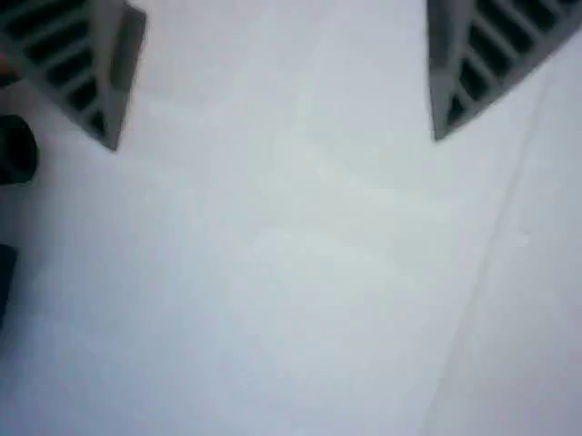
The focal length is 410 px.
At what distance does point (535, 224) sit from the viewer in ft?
0.795

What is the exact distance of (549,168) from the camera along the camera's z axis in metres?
0.242

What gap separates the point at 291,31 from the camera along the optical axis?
0.221 meters

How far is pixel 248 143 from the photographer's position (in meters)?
0.221

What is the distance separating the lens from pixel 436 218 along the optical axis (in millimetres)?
235

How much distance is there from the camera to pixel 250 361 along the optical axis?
8.87 inches

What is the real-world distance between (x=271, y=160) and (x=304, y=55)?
0.059 metres

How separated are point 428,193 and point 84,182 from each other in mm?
185

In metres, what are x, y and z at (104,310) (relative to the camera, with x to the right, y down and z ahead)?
(-0.092, 0.050, 0.215)

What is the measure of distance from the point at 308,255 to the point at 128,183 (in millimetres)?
102

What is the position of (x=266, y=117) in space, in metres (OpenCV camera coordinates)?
(-0.008, -0.051, 0.222)

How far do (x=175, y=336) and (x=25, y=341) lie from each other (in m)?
0.074

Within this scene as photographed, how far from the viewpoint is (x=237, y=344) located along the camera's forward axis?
224 millimetres

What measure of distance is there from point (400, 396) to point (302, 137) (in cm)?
15.6

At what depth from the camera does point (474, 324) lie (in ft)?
0.787

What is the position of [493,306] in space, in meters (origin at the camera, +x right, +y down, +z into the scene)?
(0.123, 0.054, 0.241)

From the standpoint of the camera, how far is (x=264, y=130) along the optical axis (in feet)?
0.728

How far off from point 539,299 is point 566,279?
0.021 metres
